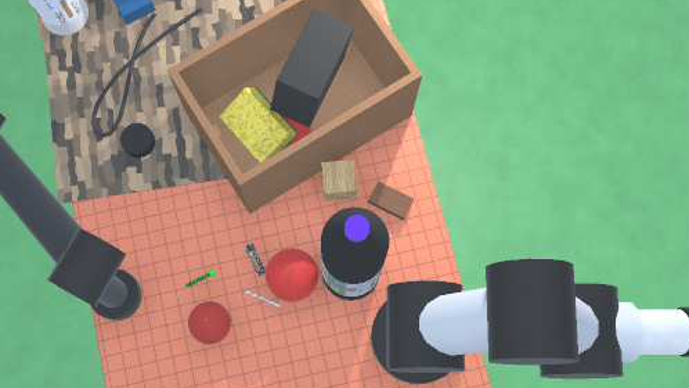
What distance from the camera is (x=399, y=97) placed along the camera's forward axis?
1.355 meters

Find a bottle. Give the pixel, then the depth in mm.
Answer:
(353, 252), 1158 mm

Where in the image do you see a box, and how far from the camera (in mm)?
[311, 68], 1306 mm

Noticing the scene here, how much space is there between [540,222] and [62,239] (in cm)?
147.4

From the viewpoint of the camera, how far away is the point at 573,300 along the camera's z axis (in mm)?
1106

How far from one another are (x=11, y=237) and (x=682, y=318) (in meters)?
1.556

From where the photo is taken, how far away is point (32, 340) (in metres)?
2.132

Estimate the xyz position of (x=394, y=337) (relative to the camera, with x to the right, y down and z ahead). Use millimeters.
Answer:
(67, 191, 1251)

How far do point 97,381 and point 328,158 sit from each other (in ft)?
3.273

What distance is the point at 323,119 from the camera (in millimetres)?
1480

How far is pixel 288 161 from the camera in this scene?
4.307ft

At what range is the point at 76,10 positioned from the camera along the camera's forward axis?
1468 millimetres

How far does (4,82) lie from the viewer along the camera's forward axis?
2.290 meters

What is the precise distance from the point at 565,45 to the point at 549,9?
0.334ft

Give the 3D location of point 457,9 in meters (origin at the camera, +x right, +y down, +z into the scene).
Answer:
(0.281, -0.461, 2.359)

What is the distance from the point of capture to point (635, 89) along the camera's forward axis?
231.3 centimetres
